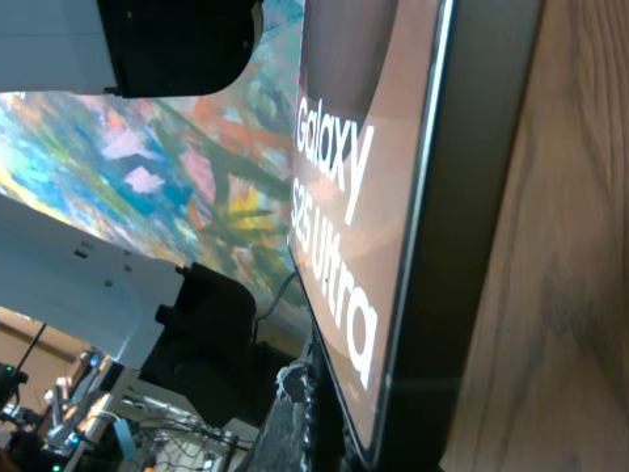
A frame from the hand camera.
Operator: Give me the depth of the spot at <261, 391>.
Robot: 32.3 cm.
Operator: Give me the depth of the spot at <506, 369>.
Robot: 25.4 cm.
Operator: Give me the depth of the spot at <506, 433>.
Robot: 23.3 cm.
Operator: Give me the depth of the spot at <68, 172>.
Robot: 133.1 cm.
